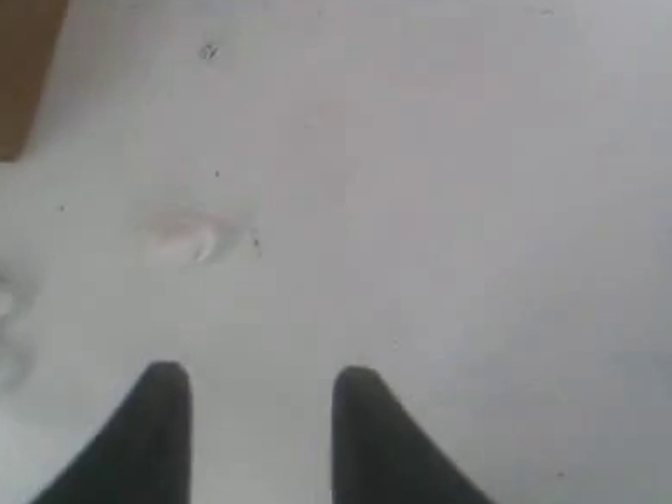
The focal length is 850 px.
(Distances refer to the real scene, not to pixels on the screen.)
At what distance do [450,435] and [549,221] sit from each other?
8.2cm

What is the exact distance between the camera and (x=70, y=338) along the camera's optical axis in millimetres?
277

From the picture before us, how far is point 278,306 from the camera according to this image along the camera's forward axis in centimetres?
29.0

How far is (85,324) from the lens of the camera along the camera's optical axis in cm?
27.9

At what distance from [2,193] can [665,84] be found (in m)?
0.238

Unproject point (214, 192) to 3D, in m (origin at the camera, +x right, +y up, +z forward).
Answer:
(-0.042, 0.020, 0.290)

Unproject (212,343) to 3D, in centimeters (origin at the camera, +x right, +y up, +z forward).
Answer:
(-4.1, -3.0, 28.5)

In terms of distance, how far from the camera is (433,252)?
30.0 centimetres

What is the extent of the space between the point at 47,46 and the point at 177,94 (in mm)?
46

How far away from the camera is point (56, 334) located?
0.908 feet

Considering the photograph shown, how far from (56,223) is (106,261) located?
2.1 centimetres

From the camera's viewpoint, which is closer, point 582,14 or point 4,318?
point 4,318

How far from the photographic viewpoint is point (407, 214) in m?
0.300

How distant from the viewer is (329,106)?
0.984ft

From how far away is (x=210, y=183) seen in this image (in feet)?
0.952

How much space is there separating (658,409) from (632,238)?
5.8 centimetres

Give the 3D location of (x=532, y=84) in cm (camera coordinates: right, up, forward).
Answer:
(7.0, 6.0, 31.3)

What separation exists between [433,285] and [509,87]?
7.7 centimetres

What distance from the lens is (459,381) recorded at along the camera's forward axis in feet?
0.975
